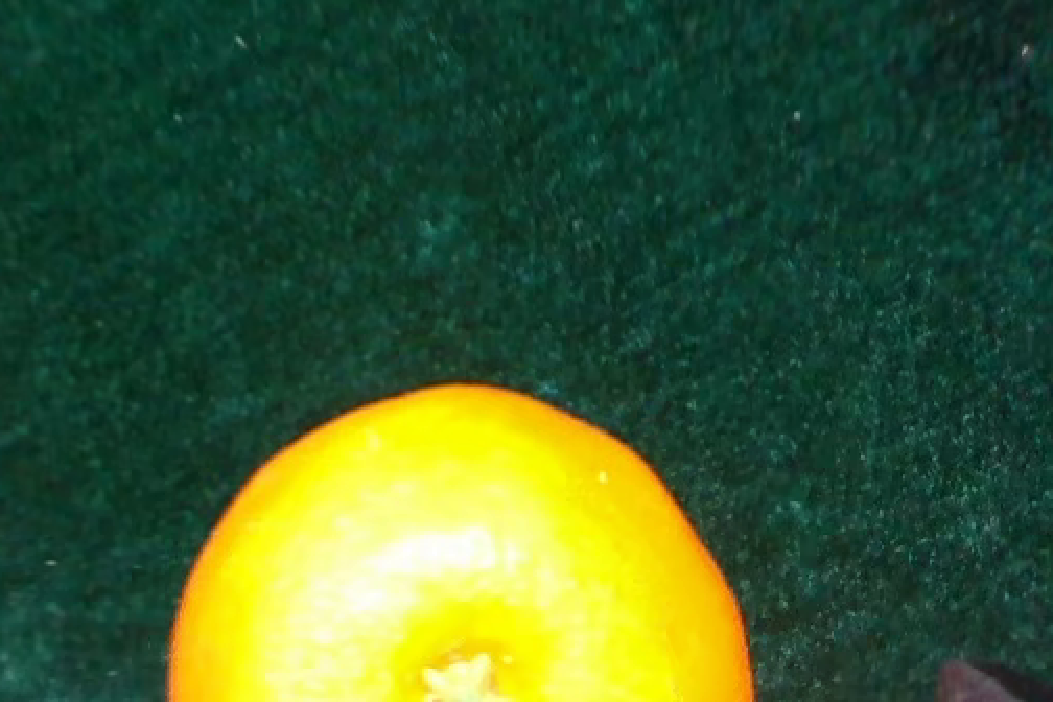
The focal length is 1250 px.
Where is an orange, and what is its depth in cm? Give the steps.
Location: (462, 680)
Edge pixels: (172, 660), (749, 660)
Size in the image = 749 - 172 = 577 px
Physical size: about 7.2 cm
Distance from the camera = focal length * physical size / size in the image = 1250 * 7.2 / 577 = 15.6 cm
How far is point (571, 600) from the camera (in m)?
0.14
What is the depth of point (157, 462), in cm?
20.3
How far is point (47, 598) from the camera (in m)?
0.20
